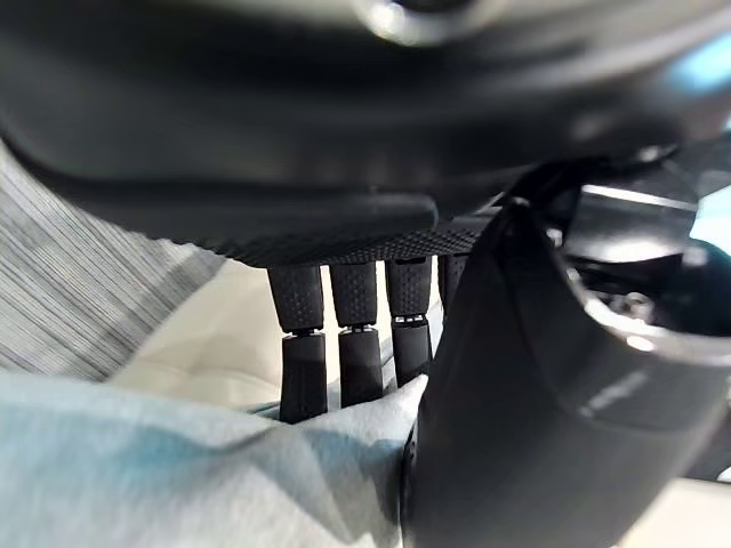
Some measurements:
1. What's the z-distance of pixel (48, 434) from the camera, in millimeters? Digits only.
68
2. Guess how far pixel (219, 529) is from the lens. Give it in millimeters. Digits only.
69
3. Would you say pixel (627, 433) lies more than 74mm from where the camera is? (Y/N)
N.
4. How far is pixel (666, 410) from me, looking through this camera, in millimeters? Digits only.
48
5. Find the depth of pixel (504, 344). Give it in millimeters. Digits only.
57
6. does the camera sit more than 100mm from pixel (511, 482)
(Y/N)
N.
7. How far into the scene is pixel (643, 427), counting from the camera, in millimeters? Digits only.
50
